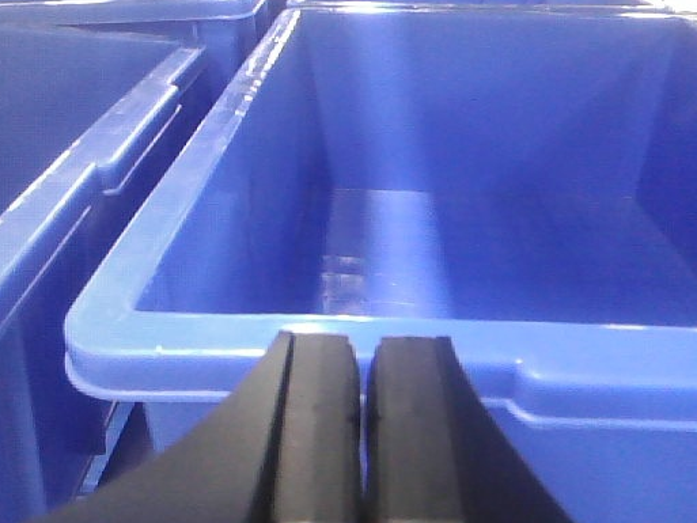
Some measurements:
distance camera pixel (x=234, y=173)
(in inches)
=> Estimated at 11.7 inches.
Please determine whether pixel (x=531, y=83) is closer to the camera than pixel (x=158, y=78). Write 1 for yes and 0 for no.
=> 0
I want to know how far pixel (x=29, y=371) is from pixel (x=684, y=167). (in inches)
=> About 19.4 inches, straight-line.
